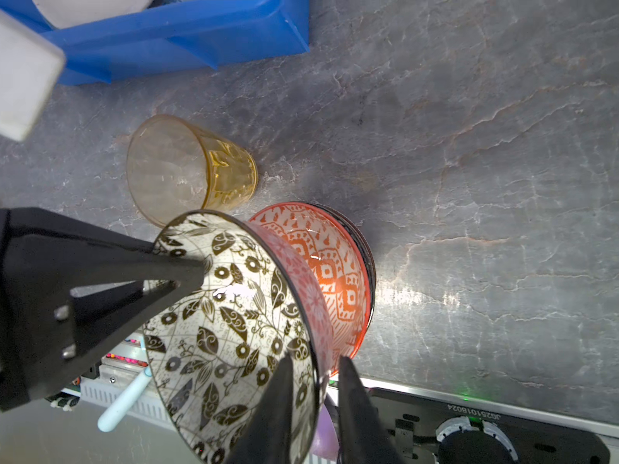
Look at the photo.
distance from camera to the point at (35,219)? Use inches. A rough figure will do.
5
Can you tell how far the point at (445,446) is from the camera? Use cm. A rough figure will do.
23
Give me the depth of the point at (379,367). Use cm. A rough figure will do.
27
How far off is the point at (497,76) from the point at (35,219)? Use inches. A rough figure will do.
12
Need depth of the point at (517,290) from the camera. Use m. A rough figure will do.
0.22
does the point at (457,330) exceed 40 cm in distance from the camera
No
